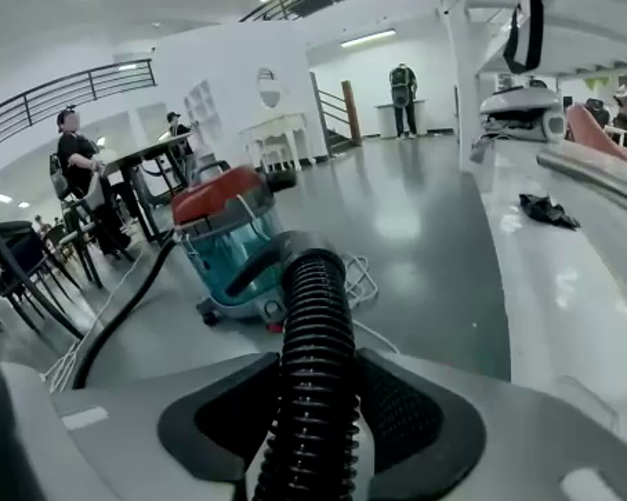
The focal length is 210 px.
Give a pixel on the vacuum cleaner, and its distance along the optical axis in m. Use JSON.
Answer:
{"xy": [231, 242], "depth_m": 0.506}

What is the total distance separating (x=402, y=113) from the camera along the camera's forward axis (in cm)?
366.8

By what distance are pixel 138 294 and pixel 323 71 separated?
573.5 centimetres

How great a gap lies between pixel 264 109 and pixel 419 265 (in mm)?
3347

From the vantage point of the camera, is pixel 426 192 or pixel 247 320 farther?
pixel 426 192

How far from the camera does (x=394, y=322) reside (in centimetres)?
51.7

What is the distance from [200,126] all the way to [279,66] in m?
2.013

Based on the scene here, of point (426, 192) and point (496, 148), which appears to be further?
point (426, 192)

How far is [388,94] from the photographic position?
3.897m

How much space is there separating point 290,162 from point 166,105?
359.7 centimetres

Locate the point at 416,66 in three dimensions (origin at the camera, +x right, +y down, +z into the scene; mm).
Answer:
(2178, -3941, 3304)

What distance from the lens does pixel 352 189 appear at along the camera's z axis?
4.967ft

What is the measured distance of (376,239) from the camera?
866 mm

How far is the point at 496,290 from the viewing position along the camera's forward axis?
0.480m

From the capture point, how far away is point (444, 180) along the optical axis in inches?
51.06

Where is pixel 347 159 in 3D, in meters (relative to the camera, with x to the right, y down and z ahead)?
(0.470, -1.279, 2.760)

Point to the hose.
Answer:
(307, 345)

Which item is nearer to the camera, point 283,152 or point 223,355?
point 223,355

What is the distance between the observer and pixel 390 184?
4.718 feet
